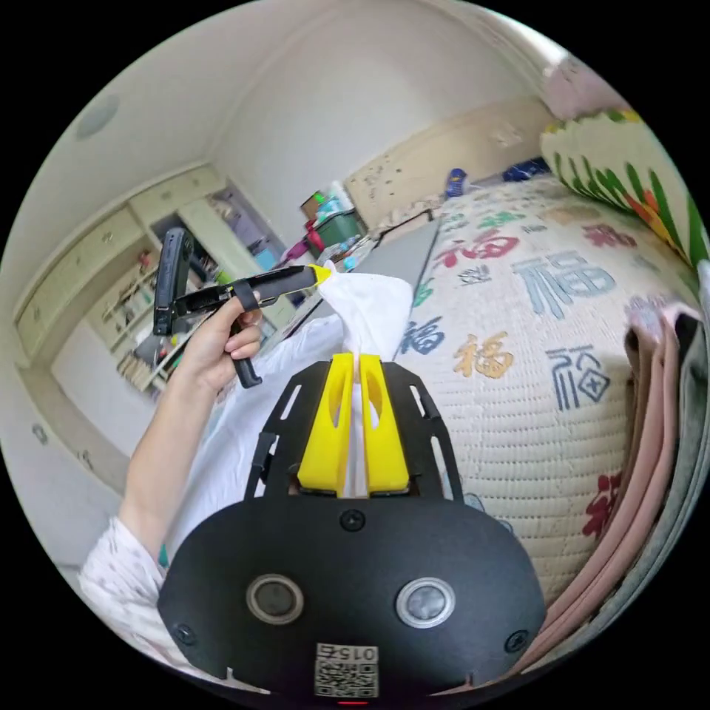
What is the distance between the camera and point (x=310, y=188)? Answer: About 191 centimeters.
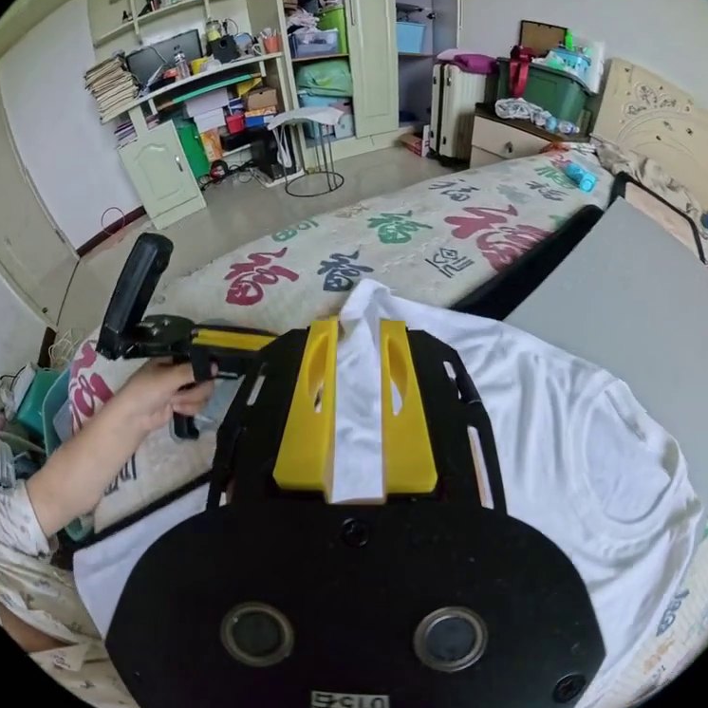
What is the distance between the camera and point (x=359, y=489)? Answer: About 21 centimeters.
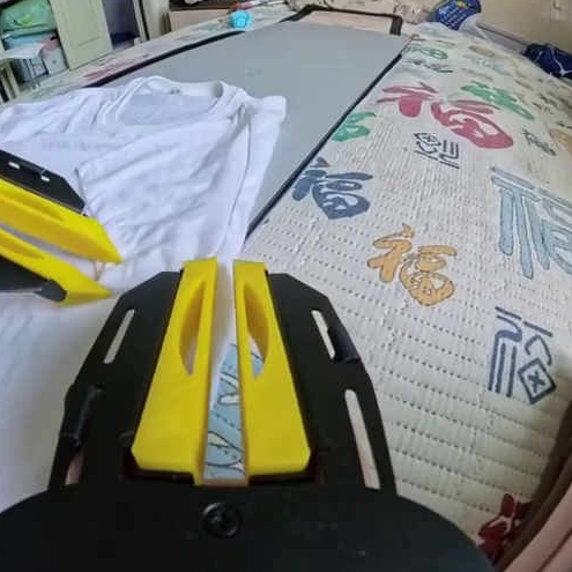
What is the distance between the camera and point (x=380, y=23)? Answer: About 103 centimeters.
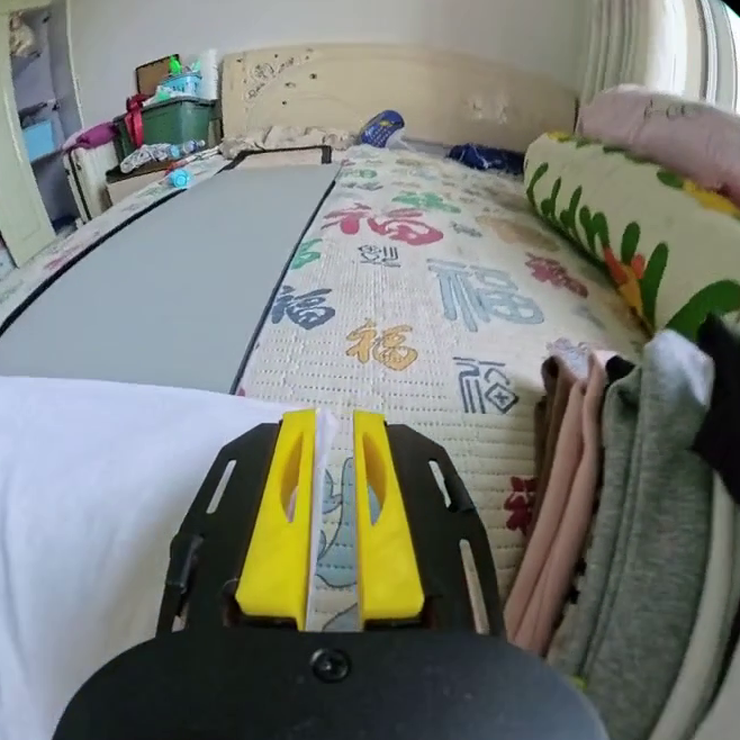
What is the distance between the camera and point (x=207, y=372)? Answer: About 26 centimeters.
